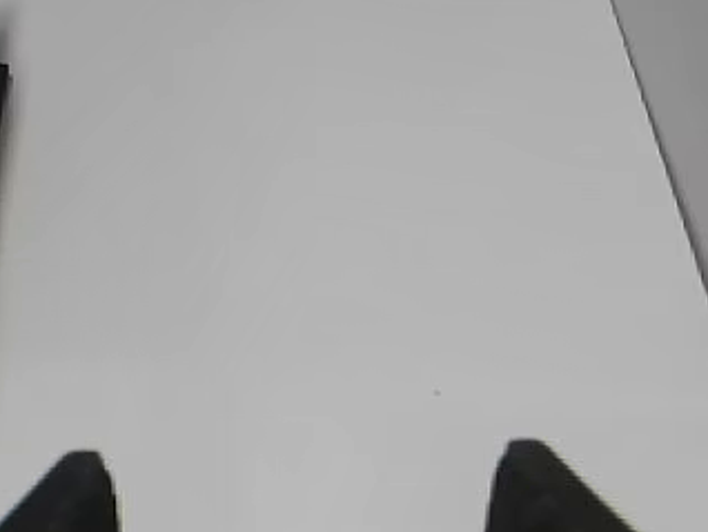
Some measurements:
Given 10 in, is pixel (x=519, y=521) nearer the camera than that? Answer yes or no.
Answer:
yes
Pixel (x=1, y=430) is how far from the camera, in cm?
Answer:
around 38.3 cm
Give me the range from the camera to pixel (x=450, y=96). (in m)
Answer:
around 0.539 m
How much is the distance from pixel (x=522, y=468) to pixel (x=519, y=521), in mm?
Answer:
around 6 mm
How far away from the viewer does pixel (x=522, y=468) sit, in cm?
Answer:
around 11.1 cm
